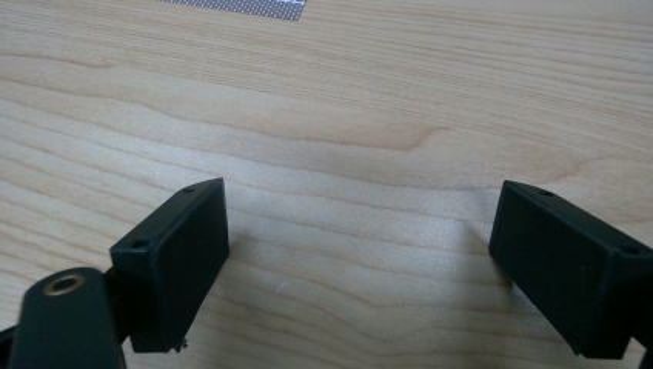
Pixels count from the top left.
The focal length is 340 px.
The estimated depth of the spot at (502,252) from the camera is 4.0 inches.
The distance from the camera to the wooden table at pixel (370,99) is 6.5 inches.
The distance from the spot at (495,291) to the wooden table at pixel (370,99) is 4.0 inches.
